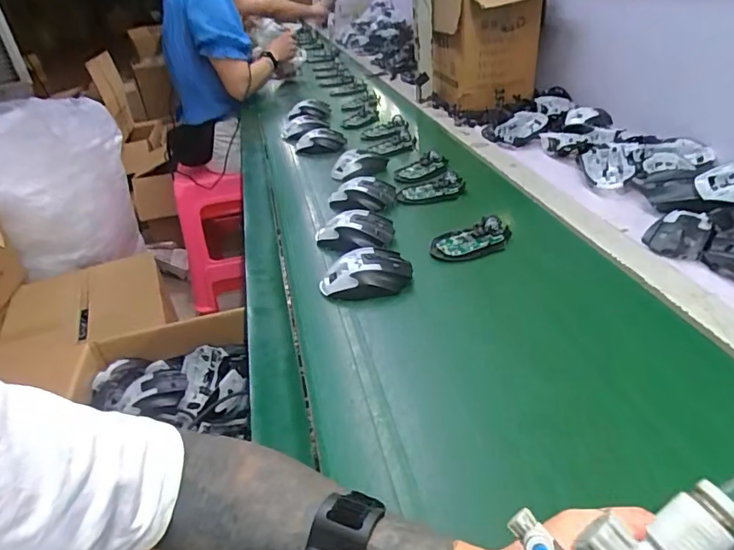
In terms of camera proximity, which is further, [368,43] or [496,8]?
[368,43]

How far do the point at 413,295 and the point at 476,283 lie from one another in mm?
81

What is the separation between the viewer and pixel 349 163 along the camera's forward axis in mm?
954

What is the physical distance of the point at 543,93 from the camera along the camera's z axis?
3.896 feet

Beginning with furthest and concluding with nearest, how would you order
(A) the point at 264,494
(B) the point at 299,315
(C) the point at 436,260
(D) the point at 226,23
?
(D) the point at 226,23, (C) the point at 436,260, (B) the point at 299,315, (A) the point at 264,494

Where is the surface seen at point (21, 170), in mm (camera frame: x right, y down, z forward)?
(-938, -284, 1359)

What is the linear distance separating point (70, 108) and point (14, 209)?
0.324m

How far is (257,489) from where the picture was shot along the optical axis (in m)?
0.321

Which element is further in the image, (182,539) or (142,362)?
(142,362)

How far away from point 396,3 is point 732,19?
1.630 m

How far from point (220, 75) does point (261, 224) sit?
75.9cm

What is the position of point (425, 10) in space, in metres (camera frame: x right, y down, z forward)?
(0.138, -0.619, 1.171)

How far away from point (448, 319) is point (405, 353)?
75mm

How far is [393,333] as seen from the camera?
573 millimetres

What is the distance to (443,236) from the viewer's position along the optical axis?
711 mm

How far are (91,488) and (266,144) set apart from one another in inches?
37.62

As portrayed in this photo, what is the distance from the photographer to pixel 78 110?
4.599 feet

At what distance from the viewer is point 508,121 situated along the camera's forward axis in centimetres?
103.2

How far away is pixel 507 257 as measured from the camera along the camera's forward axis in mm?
682

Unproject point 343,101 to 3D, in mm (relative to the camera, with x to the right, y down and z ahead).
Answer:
(-68, -499, 1435)

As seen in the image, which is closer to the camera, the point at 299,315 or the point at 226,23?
the point at 299,315

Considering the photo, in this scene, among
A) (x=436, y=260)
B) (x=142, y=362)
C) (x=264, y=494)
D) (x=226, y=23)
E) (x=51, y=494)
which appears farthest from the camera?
(x=226, y=23)

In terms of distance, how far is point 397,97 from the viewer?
1.439 meters
